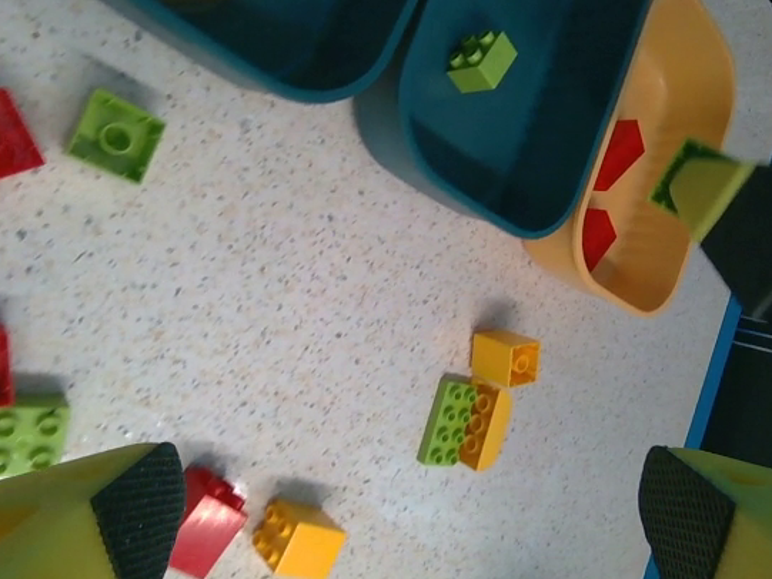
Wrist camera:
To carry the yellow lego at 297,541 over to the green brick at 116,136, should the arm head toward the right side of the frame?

no

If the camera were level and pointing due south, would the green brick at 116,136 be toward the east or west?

east

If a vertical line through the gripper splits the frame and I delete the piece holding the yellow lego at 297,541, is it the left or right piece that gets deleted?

left

